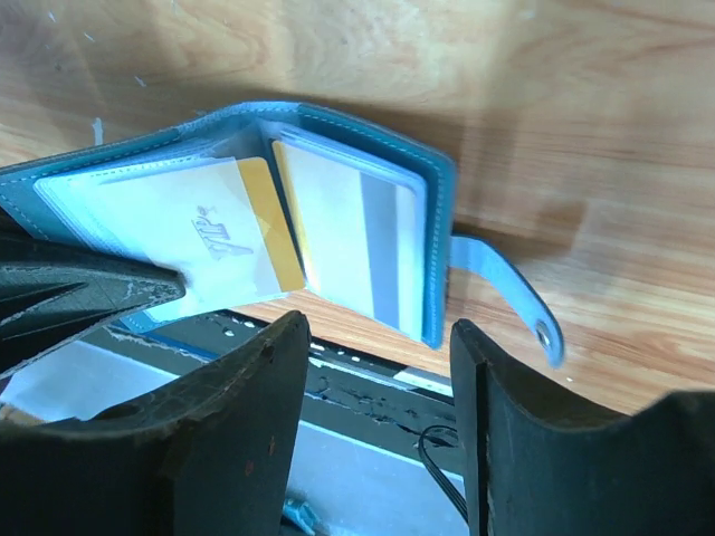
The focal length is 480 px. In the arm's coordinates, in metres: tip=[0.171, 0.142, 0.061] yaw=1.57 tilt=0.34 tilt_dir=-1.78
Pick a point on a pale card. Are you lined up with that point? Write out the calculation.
Pale card: at (356, 229)
Spot straight below the gripper: (407, 258)
Error right in the picture ~ -0.019 m
Error up in the picture ~ 0.006 m
Picture right, in the arm's axes = (cos(yaw), sin(yaw)) = (cos(1.57), sin(1.57)) = (0.001, 1.000)
Picture up, in the arm's axes = (-sin(yaw), cos(yaw)) = (-1.000, 0.001)
Move = error right * picture right + error up * picture up = -0.019 * (0.001, 1.000) + 0.006 * (-1.000, 0.001) = (-0.006, -0.019) m
Goal = tip + move = (0.171, 0.142) + (-0.006, -0.019) = (0.165, 0.123) m
Length of the move = sqrt((-0.006)**2 + (-0.019)**2) = 0.01992 m
Lined up (within 0.02 m)? 0.01992 < 0.02, so yes
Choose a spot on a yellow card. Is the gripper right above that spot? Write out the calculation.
Yellow card: at (269, 229)
Spot straight below the gripper: (407, 258)
Error right in the picture ~ -0.056 m
Error up in the picture ~ -0.003 m
Picture right, in the arm's axes = (cos(yaw), sin(yaw)) = (cos(1.57), sin(1.57)) = (0.001, 1.000)
Picture up, in the arm's axes = (-sin(yaw), cos(yaw)) = (-1.000, 0.001)
Move = error right * picture right + error up * picture up = -0.056 * (0.001, 1.000) + (-0.003) * (-1.000, 0.001) = (0.003, -0.056) m
Goal = tip + move = (0.171, 0.142) + (0.003, -0.056) = (0.174, 0.086) m
Length of the move = sqrt(0.003**2 + (-0.056)**2) = 0.056 m
Lined up (within 0.02 m)? 0.056 >= 0.02, so no
